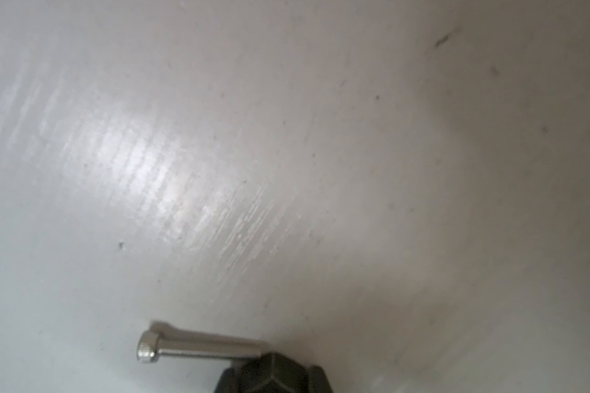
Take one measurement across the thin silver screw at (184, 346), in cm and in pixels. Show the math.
Real size ≈ 3.9 cm
Edges: (137, 346), (267, 346)
Size in pixels = 267 − 137 = 130 px
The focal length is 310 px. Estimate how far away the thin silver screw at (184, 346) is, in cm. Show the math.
Distance from the camera = focal length × real size ÷ size in pixels = 310 × 3.9 ÷ 130 = 9.3 cm
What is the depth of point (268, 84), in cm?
7.4
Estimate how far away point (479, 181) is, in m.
0.08
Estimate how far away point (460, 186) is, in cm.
7.9
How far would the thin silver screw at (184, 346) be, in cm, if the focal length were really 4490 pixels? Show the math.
Distance from the camera = focal length × real size ÷ size in pixels = 4490 × 3.9 ÷ 130 = 134.7 cm
